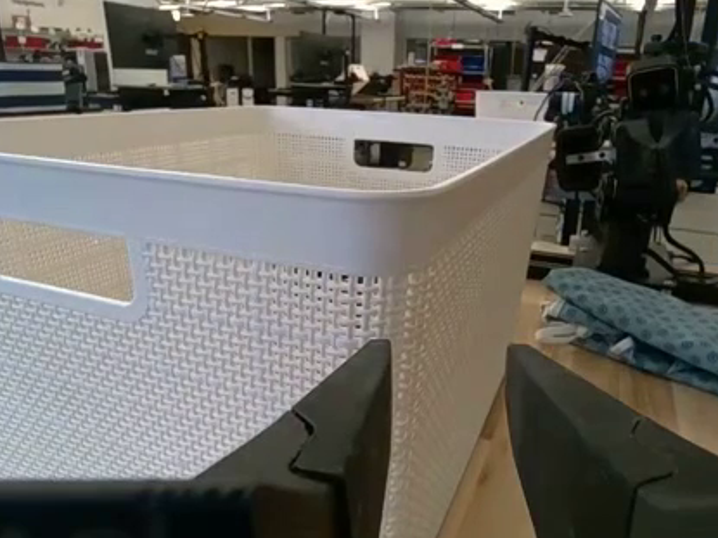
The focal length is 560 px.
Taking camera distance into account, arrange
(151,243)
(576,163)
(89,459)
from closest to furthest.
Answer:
1. (151,243)
2. (89,459)
3. (576,163)

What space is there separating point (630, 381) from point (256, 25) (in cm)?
608.5

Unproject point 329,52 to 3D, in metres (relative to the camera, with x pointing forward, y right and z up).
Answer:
(5.843, -0.293, 2.231)

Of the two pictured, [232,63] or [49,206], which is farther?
[232,63]

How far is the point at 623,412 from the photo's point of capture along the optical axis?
0.243ft

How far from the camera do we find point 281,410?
20.0 centimetres

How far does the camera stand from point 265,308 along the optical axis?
0.609ft

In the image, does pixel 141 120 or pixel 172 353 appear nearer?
pixel 172 353

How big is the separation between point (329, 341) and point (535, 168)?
206mm

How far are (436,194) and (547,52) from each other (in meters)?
3.992

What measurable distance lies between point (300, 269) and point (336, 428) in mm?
108

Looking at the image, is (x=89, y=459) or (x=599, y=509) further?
(x=89, y=459)

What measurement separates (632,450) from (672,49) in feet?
1.979

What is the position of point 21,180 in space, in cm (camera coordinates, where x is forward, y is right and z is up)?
(20.5, -11.8, 3.1)

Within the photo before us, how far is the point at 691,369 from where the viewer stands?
0.471 meters

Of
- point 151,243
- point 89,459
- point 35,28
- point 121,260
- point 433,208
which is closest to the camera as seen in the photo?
point 433,208

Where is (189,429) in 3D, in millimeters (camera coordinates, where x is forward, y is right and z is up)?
(222, -65, -62)

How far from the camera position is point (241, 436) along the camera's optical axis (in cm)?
21.2

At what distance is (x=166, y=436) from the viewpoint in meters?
0.229

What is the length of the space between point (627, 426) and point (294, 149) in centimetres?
53.1

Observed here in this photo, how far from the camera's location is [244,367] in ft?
0.652

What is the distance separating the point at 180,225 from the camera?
7.26 inches

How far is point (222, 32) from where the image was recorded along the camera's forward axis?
5791mm
